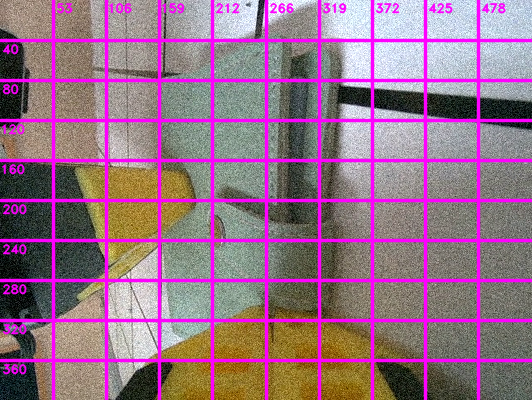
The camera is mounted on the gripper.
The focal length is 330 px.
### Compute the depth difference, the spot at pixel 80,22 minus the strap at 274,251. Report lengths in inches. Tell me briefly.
Estimated 13.9 inches.

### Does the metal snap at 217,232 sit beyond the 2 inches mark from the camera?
yes

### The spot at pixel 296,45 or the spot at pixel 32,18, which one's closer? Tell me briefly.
The spot at pixel 296,45, I think.

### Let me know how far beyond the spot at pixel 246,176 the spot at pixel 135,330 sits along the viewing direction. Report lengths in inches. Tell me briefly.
It's 9.5 inches deeper.

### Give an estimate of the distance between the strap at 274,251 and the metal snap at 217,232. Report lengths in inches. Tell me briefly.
Just about 1.0 inches.

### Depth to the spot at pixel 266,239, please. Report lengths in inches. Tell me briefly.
Roughly 3.2 inches.

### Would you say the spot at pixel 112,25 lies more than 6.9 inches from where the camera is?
yes

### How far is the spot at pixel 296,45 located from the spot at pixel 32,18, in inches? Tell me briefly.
About 19.0 inches apart.

